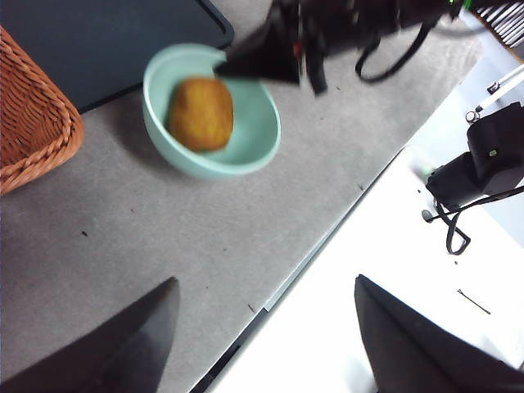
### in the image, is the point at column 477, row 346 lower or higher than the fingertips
lower

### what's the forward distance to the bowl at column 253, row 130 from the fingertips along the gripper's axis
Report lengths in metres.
~0.289 m

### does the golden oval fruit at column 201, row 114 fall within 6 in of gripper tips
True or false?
false

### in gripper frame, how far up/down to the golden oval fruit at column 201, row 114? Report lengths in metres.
up by 0.023 m

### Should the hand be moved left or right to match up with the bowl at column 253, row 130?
left

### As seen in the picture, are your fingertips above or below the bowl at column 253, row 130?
below

